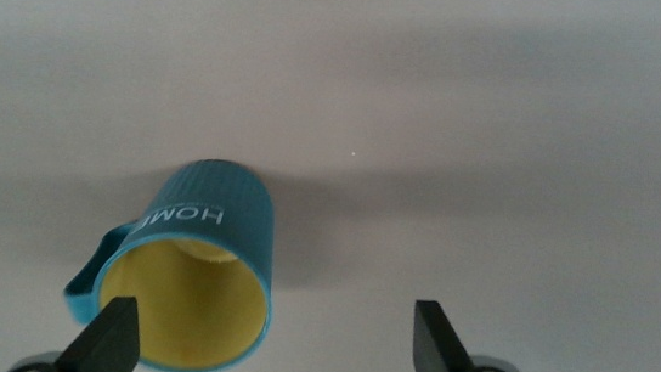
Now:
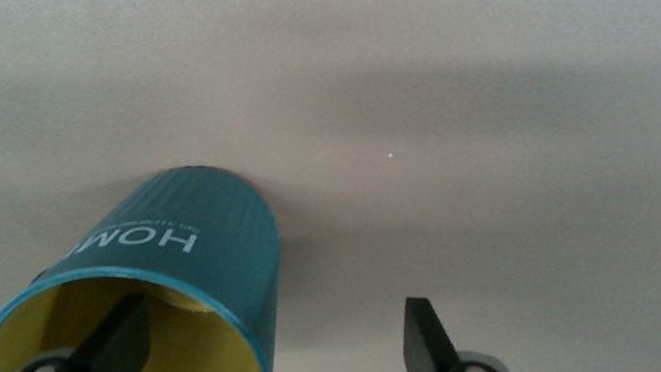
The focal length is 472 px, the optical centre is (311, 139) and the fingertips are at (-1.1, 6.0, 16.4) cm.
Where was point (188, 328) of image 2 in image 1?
[219, 273]
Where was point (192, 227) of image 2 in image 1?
[220, 207]
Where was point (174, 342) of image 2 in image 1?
[209, 281]
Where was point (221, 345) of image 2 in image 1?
[239, 282]
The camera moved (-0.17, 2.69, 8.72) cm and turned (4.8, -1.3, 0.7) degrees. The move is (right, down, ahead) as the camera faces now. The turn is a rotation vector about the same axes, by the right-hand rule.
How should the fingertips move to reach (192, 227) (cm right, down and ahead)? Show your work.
In image 1: (220, 207)
Lens distortion: small
Without the rotation = (220, 207) rotated by (-4.8, 1.3, -0.7) degrees = (231, 249)
Shift in x = 231 - 192 = 39 px
Pixels from centre = 231 - 311 = -80 px
Depth = (focal length * move right - pixels from centre * move ahead) / shift = (472 * (-0.17) - (-80) * 8.72) / 39 = (-80.24 - (-697.6)) / 39 = 617.36 / 39 = 15.8 cm
Right of the camera = (x - centre x) * depth / focal length = (192 - 311) * 15.8 / 472 = -4.0 cm
Down from the camera = (y - centre y) * depth / focal length = (227 - 139) * 15.8 / 472 = 2.9 cm
Offset = (right, down, depth) - fingertips = (-4.0, 2.9, 15.8) - (-1.1, 6.0, 16.4) = (-2.9, -3.1, -0.6) cm
Would closing now pinch that exact spot? no
